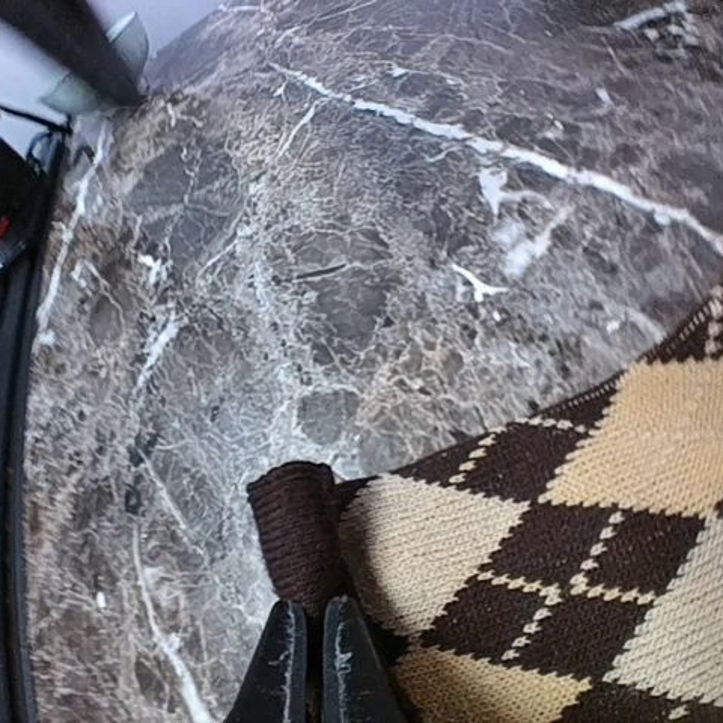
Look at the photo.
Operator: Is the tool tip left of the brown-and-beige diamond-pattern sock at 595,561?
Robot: yes
